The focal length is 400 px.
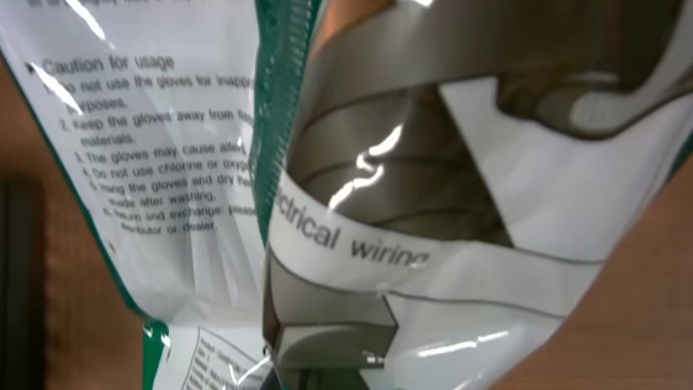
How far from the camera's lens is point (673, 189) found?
1.029 feet

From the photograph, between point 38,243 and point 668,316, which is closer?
point 668,316

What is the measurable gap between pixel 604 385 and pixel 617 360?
2.1 centimetres

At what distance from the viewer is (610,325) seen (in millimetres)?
308

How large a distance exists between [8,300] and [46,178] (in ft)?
0.517

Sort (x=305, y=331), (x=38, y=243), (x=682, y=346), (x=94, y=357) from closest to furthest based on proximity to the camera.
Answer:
1. (x=305, y=331)
2. (x=682, y=346)
3. (x=94, y=357)
4. (x=38, y=243)

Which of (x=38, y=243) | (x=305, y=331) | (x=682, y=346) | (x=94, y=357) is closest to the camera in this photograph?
(x=305, y=331)

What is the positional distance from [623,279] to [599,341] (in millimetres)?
51

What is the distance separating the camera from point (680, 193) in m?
0.312

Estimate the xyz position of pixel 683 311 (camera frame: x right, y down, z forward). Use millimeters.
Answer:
(247, 86, 297)

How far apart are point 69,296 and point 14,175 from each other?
20.2 cm

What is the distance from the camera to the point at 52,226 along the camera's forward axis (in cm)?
49.0

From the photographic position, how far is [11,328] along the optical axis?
44.7 cm

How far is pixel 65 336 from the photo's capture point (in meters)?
0.452

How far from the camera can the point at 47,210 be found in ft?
1.632

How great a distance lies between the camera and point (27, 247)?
487mm

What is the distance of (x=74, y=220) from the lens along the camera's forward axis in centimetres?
48.1

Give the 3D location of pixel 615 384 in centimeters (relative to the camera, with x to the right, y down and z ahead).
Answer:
(20.1, 14.2, 30.0)

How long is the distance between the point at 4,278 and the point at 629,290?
25.00 inches

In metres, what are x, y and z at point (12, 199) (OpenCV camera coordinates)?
(-0.417, 0.005, 0.481)

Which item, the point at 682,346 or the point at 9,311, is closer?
the point at 682,346

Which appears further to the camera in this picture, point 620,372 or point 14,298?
point 14,298
